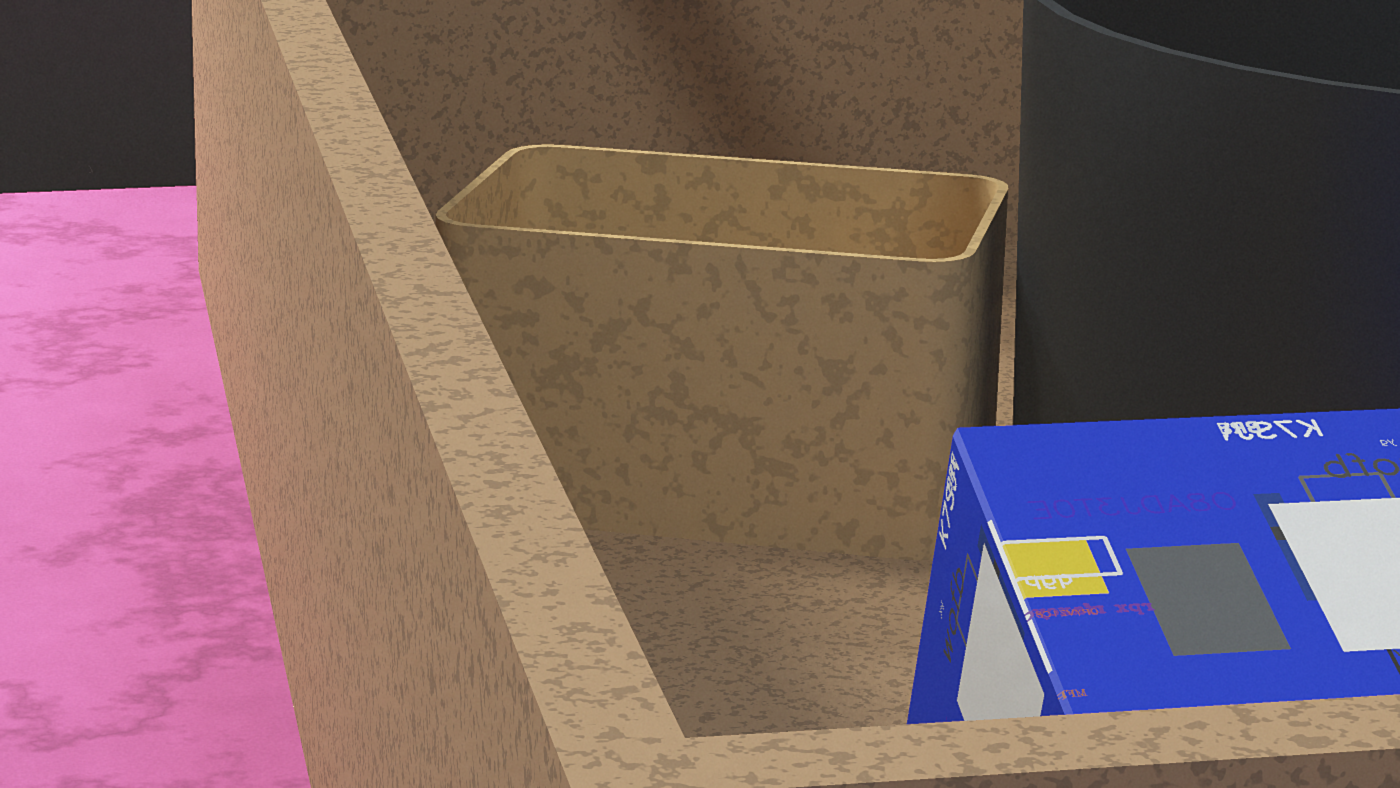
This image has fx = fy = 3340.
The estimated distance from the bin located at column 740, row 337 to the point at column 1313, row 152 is 13.7cm.
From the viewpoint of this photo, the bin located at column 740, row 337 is 66.8cm away.
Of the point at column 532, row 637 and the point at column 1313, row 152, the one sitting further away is the point at column 1313, row 152.
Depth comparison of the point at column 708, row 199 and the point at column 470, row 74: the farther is the point at column 470, row 74.
